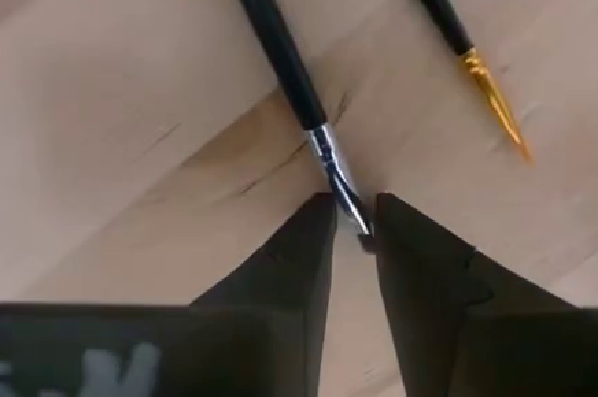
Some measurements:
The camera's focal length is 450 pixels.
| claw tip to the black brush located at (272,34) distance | 5.1cm |
